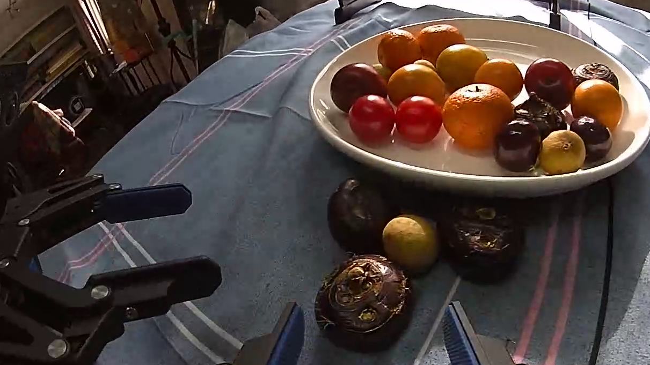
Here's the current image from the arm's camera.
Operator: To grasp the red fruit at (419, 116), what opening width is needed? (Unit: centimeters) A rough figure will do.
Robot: 3cm.
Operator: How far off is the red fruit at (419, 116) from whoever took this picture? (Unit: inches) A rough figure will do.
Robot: 8in.
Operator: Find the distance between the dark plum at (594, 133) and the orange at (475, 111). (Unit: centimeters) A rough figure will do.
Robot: 7cm.
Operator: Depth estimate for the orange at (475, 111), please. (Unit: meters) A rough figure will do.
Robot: 0.17m.
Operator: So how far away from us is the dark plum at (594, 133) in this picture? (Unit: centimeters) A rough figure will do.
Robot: 15cm.
